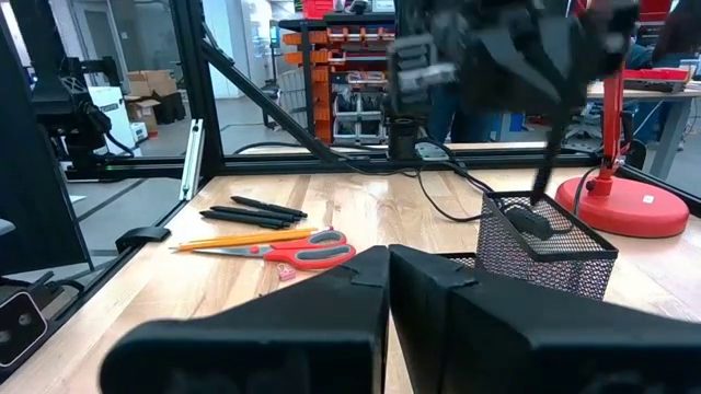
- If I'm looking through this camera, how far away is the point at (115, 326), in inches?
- 12.1in
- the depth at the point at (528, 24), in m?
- 0.250m
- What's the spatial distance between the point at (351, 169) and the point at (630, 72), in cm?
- 256.1cm
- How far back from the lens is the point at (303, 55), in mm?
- 2371mm
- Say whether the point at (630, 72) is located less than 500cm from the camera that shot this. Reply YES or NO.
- YES
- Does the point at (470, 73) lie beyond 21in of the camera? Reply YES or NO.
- NO
